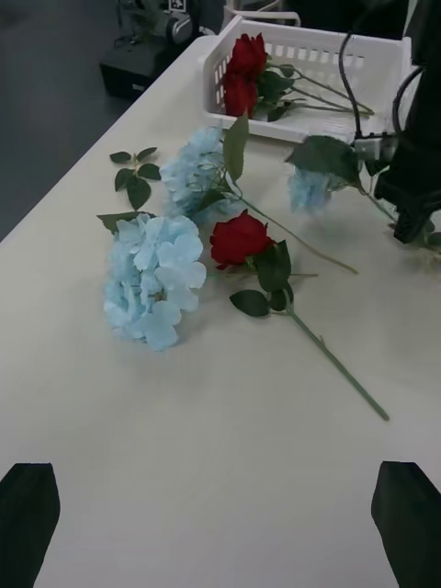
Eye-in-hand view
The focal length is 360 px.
[request] Depth comparison between the spot at pixel (138, 471) and the spot at pixel (207, 136): which is farther?
[reply] The spot at pixel (207, 136)
[request] Can you measure the spot at pixel (138, 471) to the spot at pixel (132, 170) in metres?
[reply] ~0.487 meters
[request] What's the z-distance of the spot at pixel (132, 170) from the camera in metres?
[reply] ~0.633 meters
[request] distance from the spot at pixel (181, 170) to the spot at pixel (130, 461) in metres?
[reply] ~0.374 meters
[request] Judging from the image, how far is the spot at pixel (207, 136) from the spot at pixel (170, 96) in metres?
[reply] ~0.374 meters
[request] Distance of the spot at pixel (170, 96) from the lens in metres?
[reply] ~0.796 meters
